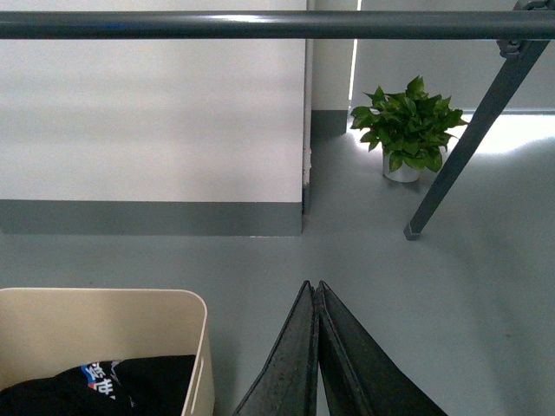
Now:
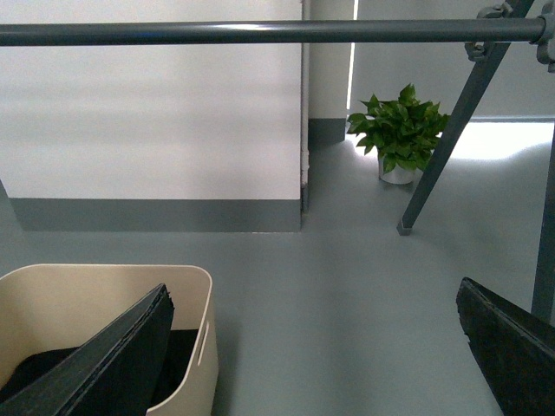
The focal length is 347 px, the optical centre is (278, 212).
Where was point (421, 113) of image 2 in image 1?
[430, 107]
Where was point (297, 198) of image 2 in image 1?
[299, 200]
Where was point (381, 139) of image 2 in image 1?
[387, 135]
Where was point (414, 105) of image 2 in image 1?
[423, 98]
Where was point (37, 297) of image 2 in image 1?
[12, 324]
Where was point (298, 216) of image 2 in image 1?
[299, 219]
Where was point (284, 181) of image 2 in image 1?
[284, 182]
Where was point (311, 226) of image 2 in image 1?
[314, 229]
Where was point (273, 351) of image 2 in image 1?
hidden
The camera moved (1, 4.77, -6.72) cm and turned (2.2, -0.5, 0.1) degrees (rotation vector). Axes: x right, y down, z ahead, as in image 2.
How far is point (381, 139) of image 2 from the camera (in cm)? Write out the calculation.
Same point in image 1: (387, 135)
Lens distortion: small
Corrected for the turn = (387, 135) rotated by (-2.2, 0.5, -0.1) degrees = (389, 148)
Disparity in y = 148 - 139 = 9 px, too small to triangulate
Depth ≈ 130.6 cm
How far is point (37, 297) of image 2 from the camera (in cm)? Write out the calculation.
Same point in image 1: (12, 324)
Lens distortion: small
Corrected for the turn = (12, 324) rotated by (-2.2, 0.5, -0.1) degrees = (14, 339)
Disparity in y = 339 - 297 = 42 px
Pixels from centre = 339 - 212 = 127 px
Depth = (focal length * move down - pixels from centre * move ahead) / disparity = (347 * 4.77 - 127 * (-6.72)) / 42 = (1655.19 - (-853.44)) / 42 = 2508.63 / 42 = 59.7 cm
